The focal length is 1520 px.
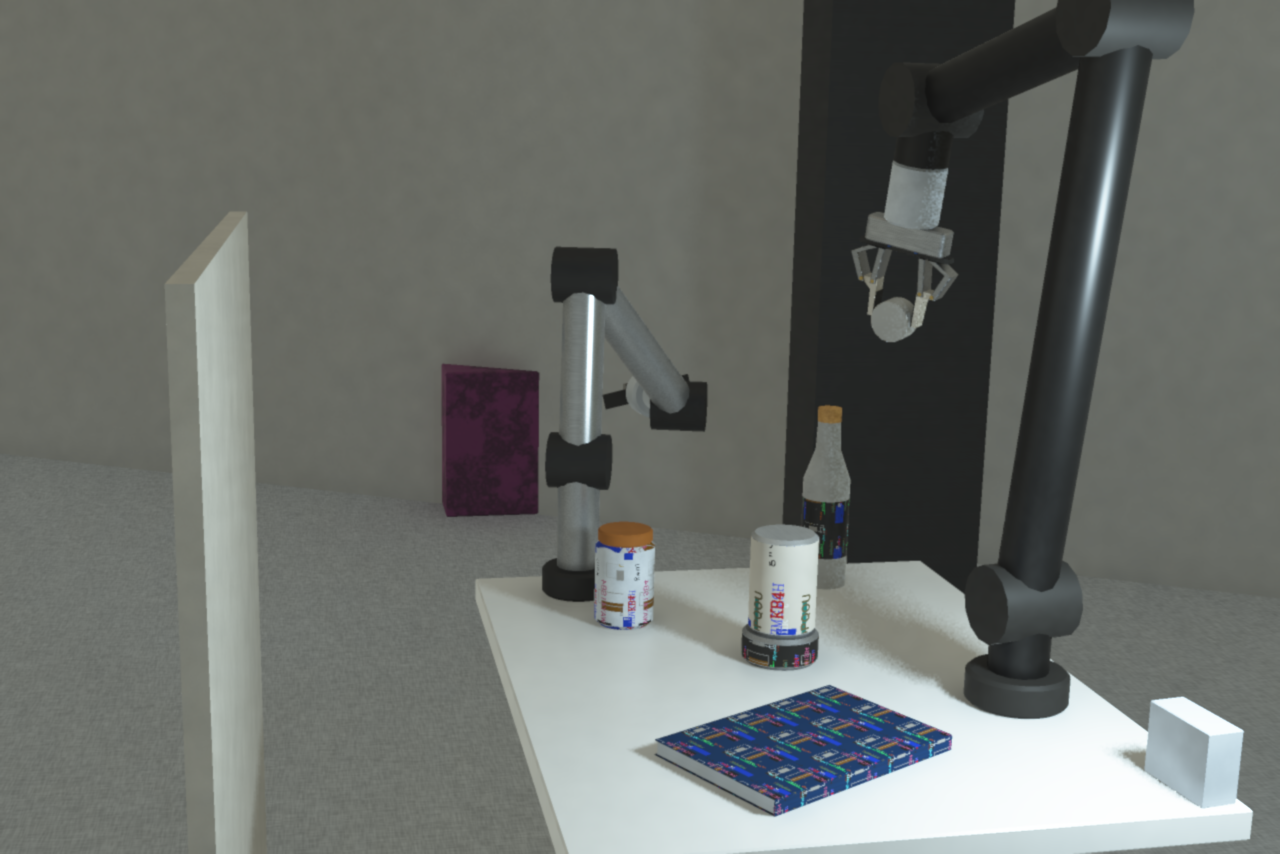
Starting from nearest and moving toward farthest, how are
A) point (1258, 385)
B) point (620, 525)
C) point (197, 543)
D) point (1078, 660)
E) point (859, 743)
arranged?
point (197, 543) → point (859, 743) → point (620, 525) → point (1078, 660) → point (1258, 385)

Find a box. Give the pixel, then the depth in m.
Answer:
(1193, 752), 1.347 m

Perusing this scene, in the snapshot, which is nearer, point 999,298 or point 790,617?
point 790,617

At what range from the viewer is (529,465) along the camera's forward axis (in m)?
4.615

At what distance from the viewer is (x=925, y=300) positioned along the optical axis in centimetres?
174.3

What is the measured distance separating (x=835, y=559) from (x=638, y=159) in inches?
101.84

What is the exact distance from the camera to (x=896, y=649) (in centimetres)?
172.8

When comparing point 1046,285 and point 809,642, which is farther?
point 809,642

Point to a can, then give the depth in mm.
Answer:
(779, 650), 1645 mm

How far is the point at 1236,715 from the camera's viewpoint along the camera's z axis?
3173mm

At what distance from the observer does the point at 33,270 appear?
5.118m

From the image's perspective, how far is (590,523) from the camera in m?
1.875

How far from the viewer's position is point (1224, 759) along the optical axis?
4.382 ft

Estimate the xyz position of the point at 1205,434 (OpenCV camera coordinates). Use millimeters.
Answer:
(1476, 20, 3961)

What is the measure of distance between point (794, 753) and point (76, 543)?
3.319 m

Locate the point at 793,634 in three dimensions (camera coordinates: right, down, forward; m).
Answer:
(0.167, 0.226, 1.650)

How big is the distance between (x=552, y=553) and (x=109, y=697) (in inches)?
55.39

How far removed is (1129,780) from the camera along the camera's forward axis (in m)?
1.395

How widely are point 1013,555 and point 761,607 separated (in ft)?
0.930
